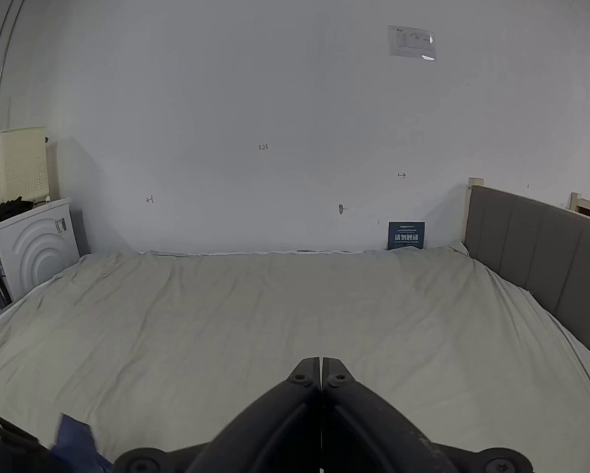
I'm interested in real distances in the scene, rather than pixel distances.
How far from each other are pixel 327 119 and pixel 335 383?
43.30 inches

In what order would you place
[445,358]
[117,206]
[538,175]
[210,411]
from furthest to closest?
[117,206] > [538,175] > [445,358] > [210,411]

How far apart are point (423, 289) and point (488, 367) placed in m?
0.346

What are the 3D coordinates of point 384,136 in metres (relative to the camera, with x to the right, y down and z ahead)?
(0.375, -0.433, 1.018)

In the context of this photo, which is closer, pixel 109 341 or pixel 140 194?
pixel 109 341

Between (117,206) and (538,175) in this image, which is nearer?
(538,175)

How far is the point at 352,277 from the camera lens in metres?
0.842

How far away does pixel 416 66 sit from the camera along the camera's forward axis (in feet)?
2.965

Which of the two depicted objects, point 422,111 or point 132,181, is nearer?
point 422,111

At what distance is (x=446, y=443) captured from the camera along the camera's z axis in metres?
0.260

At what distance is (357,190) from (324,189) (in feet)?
0.473

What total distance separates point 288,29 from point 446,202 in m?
1.072

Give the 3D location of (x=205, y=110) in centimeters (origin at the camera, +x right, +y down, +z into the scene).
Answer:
(-42.2, -57.1, 106.5)

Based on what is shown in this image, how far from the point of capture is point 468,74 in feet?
2.847

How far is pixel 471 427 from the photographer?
0.271 metres

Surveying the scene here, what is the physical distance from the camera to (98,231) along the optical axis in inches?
51.85

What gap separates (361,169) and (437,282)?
57.9cm

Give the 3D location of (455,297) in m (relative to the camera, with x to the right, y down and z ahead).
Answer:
(0.452, 0.171, 0.624)

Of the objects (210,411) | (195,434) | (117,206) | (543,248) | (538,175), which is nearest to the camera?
(195,434)

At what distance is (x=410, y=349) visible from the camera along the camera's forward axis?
473 mm

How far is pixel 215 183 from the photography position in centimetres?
115.6

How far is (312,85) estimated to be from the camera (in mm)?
991

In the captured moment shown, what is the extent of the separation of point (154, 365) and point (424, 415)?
0.541 meters
